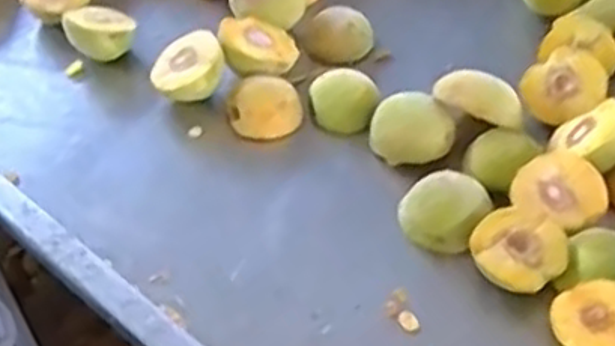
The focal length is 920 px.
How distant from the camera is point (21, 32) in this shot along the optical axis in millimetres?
753

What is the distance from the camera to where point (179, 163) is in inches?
26.19

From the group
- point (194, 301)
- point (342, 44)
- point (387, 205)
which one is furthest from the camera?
point (342, 44)

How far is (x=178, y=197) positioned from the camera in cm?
63.8

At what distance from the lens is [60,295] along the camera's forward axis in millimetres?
788

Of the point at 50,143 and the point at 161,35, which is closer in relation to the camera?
the point at 50,143

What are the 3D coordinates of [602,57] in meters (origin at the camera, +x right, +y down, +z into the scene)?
(0.221, -0.086, 0.705)

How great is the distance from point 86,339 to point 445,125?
1.143 feet

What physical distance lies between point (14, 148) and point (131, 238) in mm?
130

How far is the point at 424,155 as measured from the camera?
2.159 ft

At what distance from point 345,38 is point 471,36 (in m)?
0.12

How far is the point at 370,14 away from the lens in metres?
0.80

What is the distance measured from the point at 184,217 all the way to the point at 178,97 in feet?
0.35

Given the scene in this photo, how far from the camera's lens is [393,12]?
0.80 meters

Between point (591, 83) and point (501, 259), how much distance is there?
0.18 metres

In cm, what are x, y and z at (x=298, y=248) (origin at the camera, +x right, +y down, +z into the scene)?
(-0.6, 5.0, 60.6)

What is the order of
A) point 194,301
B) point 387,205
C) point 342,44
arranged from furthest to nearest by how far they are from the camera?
point 342,44
point 387,205
point 194,301

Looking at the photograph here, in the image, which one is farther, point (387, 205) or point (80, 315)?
point (80, 315)

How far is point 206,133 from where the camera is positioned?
0.69m

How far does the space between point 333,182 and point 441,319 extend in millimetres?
133

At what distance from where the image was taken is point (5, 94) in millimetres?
702

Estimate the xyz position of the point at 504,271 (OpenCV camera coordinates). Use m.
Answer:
(0.121, 0.061, 0.571)
